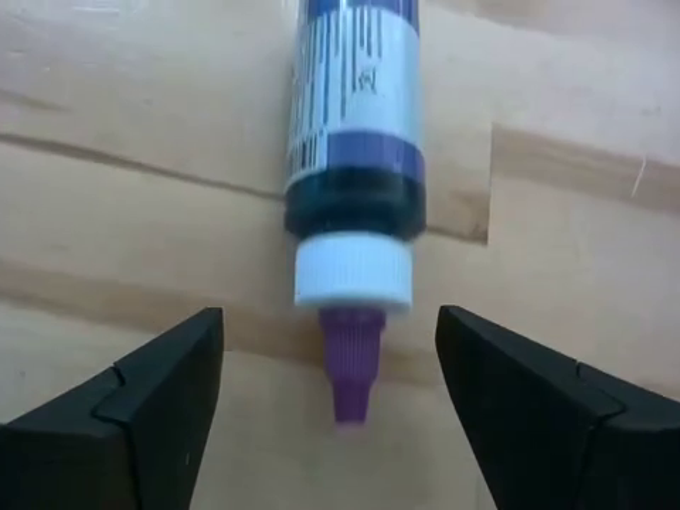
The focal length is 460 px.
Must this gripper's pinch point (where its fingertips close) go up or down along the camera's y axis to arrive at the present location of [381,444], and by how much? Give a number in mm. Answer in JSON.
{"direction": "down", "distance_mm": 29}

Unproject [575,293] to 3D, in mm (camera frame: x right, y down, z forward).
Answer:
(69, 12, 141)

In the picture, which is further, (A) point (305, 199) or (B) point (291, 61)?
(B) point (291, 61)

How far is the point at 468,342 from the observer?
9.4 cm

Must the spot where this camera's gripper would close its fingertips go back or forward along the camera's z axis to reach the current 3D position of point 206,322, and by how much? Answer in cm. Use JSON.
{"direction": "back", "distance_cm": 1.7}

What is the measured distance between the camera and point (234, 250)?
0.125 metres

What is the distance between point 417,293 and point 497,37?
10.2 cm

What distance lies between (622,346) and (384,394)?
7.3 centimetres

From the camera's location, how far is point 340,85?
0.348ft

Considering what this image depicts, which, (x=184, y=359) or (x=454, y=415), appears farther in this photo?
(x=454, y=415)

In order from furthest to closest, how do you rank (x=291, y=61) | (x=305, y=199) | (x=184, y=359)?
(x=291, y=61) > (x=305, y=199) > (x=184, y=359)

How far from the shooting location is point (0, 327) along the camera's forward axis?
0.350 feet

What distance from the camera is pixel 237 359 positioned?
0.380 ft

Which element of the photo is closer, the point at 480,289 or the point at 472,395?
the point at 472,395

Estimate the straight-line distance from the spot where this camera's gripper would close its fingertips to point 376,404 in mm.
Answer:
24

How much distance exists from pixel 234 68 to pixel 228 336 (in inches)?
3.33

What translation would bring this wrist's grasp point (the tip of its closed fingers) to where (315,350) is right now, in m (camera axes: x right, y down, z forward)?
(-0.008, 0.007, 0.011)

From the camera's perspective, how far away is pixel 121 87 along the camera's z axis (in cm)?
13.3

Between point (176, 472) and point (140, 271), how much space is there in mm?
61

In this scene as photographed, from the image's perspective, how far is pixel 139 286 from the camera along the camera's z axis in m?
0.116

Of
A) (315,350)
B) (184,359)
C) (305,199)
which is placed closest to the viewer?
(184,359)

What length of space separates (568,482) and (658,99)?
6.23 inches

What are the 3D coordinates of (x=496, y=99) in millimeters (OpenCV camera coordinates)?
(52, -52, 158)

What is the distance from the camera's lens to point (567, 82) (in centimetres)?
16.7

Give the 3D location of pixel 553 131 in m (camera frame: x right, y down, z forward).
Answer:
(0.071, -0.041, 0.159)

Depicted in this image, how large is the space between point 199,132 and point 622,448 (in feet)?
0.404

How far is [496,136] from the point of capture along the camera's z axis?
154 mm
